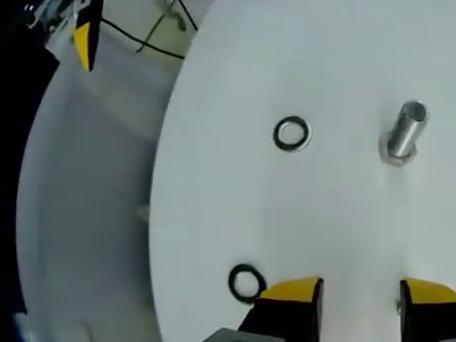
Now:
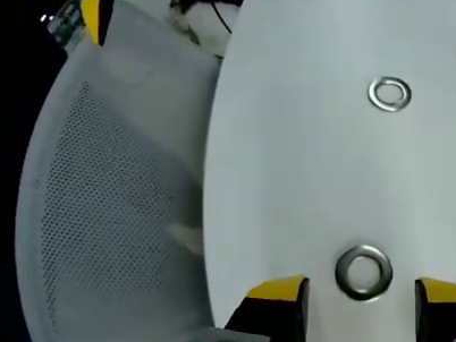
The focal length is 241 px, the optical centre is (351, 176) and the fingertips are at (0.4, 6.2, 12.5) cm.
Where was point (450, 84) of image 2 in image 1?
[356, 126]
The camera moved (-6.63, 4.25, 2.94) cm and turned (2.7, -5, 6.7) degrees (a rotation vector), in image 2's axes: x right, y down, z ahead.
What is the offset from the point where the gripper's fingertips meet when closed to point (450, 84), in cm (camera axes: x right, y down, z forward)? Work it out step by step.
Same point in image 1: (356, 126)
Lens distortion: too large to triangulate
Depth ≈ 18.3 cm
Right of the camera ≈ 8.5 cm
Down from the camera ≈ -7.9 cm
Offset = (right, down, depth) - fingertips = (8.5, -7.9, 18.3) - (0.4, 6.2, 12.5) = (8.1, -14.1, 5.8) cm
Between the fingers? no
